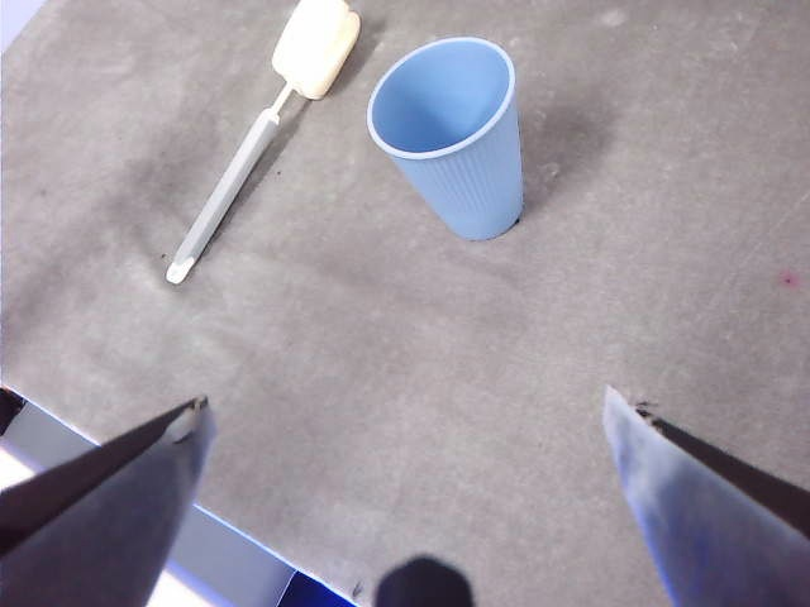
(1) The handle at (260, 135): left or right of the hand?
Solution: left
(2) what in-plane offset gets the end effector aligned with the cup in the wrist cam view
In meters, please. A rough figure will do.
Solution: right by 0.02 and up by 0.05
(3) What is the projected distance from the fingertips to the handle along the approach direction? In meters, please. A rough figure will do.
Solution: 0.40
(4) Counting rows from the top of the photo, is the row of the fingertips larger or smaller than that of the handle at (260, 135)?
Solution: larger
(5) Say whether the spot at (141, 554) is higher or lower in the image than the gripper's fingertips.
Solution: lower
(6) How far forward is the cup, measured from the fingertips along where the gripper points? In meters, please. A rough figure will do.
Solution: 0.27
